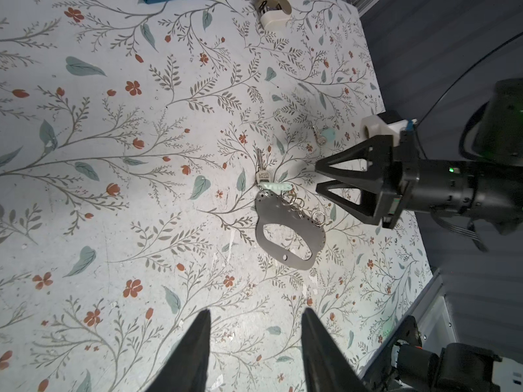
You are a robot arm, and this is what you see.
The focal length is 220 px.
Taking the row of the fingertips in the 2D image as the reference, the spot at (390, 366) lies below it.
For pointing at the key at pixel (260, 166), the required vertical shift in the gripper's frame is down.
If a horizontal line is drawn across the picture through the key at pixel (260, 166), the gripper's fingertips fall below it.
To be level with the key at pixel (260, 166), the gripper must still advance 25.1 cm.
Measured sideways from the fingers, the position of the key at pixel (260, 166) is 1.2 cm right.
